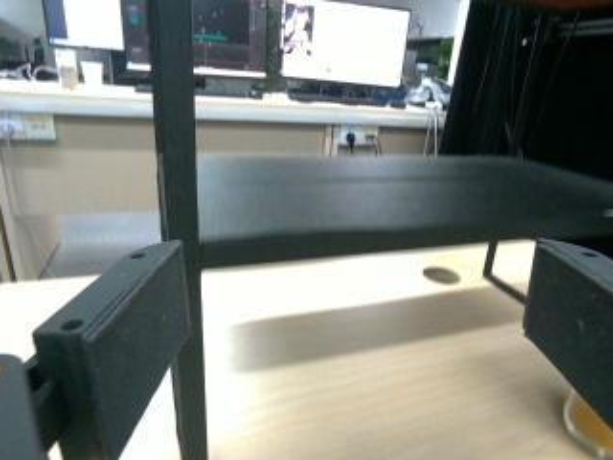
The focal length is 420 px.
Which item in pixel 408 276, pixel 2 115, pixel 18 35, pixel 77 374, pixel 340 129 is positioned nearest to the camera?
pixel 77 374

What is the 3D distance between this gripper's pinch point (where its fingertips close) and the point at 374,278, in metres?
0.333

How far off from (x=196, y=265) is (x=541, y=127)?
1.344 metres

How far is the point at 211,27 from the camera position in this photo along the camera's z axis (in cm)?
169.4

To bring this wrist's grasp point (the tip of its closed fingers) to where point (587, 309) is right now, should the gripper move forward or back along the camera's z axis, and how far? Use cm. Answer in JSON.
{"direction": "back", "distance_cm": 3.5}

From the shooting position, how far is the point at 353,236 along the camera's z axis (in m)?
0.185

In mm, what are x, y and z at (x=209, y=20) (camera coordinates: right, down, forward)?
(-386, -841, 1684)

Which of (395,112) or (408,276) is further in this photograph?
(395,112)

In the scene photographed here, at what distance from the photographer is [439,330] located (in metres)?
0.353

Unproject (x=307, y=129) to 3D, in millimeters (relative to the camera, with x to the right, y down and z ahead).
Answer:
(5, -379, 1575)

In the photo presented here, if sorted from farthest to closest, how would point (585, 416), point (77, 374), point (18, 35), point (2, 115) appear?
point (18, 35) > point (2, 115) > point (585, 416) > point (77, 374)

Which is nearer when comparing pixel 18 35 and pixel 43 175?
pixel 43 175

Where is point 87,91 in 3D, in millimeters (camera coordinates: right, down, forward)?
(-721, -458, 1398)

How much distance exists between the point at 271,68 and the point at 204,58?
0.314 meters

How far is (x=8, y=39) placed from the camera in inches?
150.86

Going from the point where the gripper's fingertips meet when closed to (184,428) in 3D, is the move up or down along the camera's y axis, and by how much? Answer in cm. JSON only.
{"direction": "down", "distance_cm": 7.7}

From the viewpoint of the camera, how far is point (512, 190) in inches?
11.09

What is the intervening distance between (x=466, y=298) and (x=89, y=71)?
5.313 feet

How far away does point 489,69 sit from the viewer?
1262 mm

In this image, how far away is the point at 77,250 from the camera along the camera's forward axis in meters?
1.958

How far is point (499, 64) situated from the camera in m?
1.216

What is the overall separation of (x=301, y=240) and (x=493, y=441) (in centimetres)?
17.9

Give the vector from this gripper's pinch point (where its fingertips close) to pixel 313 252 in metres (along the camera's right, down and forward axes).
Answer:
(-0.011, 0.002, 0.067)

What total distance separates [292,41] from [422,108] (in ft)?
2.175

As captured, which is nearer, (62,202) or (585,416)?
(585,416)

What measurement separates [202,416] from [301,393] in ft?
0.350

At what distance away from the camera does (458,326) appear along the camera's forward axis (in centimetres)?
36.1
